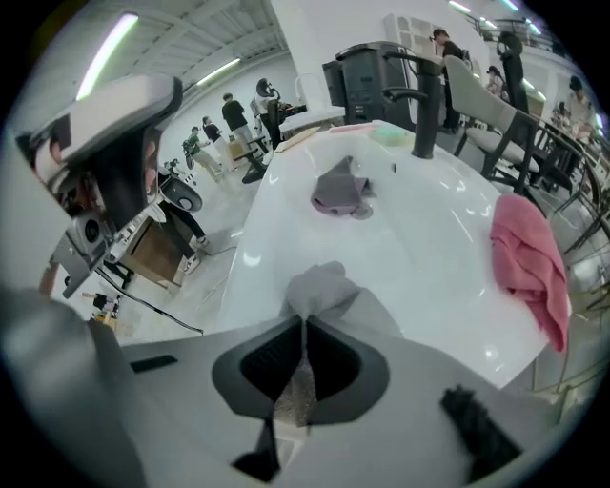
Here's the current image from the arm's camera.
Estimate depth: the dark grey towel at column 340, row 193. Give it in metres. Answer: About 0.354 metres.
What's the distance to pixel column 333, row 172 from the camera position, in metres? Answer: About 0.415 metres.
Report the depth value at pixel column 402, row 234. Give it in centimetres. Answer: About 26.4 centimetres.
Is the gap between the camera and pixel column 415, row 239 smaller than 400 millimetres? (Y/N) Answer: Y.
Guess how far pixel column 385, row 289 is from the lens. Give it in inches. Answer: About 9.1 inches.
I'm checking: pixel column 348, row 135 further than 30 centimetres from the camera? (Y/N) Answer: Y.
